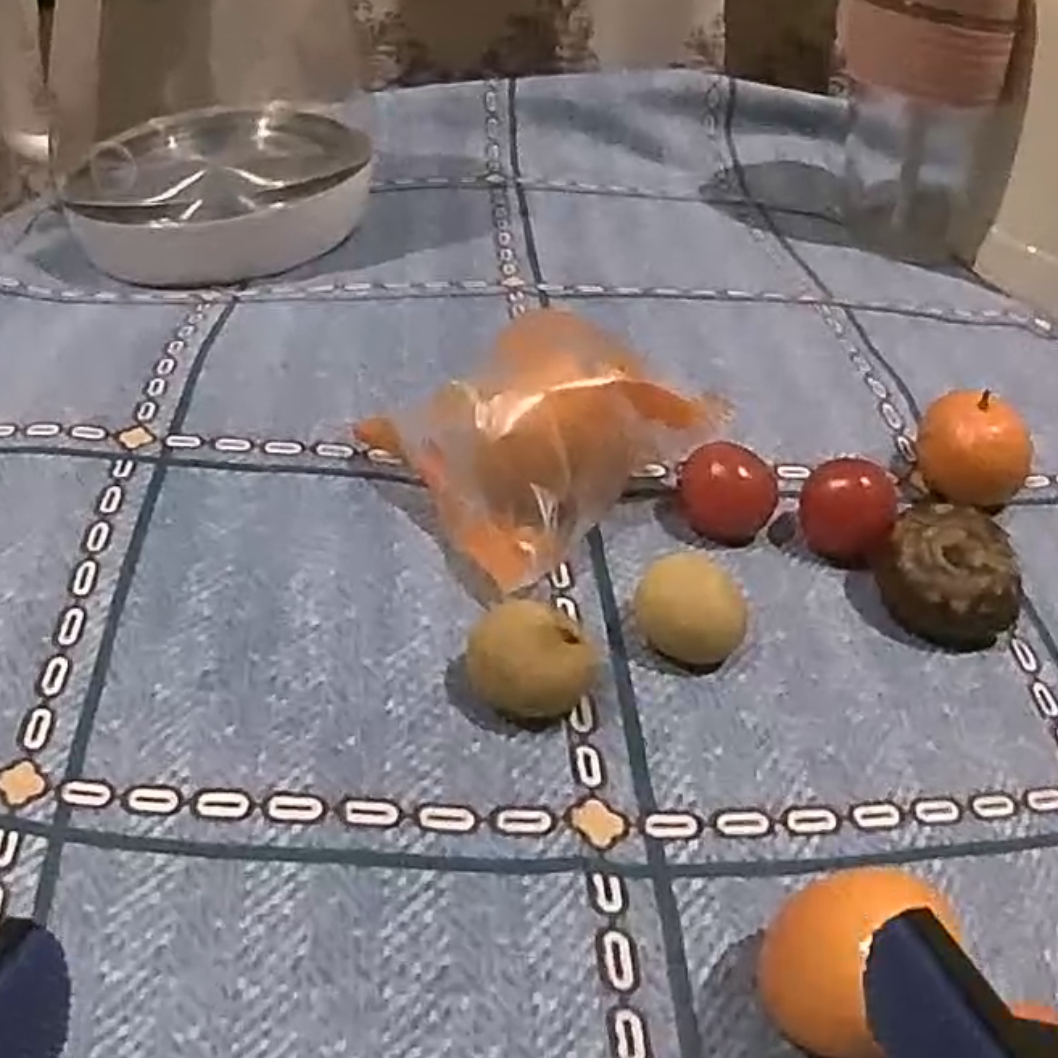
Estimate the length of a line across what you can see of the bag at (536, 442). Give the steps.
True span ≈ 7.2 cm
Edges: (434, 514), (647, 365)
Span in pixels = √((647 − 434)² + (514 − 365)²) = 260 px
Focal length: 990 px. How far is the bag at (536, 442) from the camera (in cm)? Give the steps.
Depth = focal length × true span / span in pixels = 990 × 7.2 / 260 = 27.4 cm
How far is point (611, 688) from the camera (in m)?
0.24
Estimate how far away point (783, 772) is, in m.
0.22
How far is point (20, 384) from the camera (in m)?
0.32
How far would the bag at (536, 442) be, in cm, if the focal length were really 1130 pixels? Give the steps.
Depth = focal length × true span / span in pixels = 1130 × 7.2 / 260 = 31.3 cm
